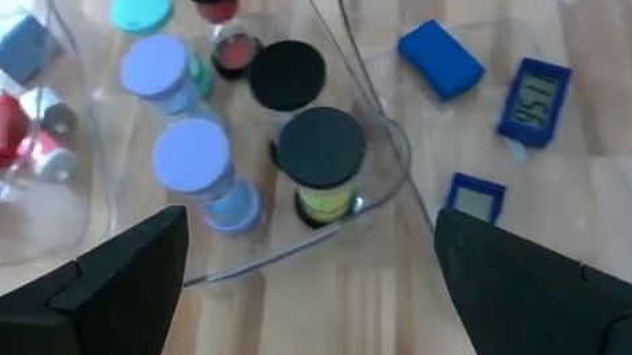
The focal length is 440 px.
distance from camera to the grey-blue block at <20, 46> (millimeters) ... 389
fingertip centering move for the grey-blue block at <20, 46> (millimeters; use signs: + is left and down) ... (+239, -18)
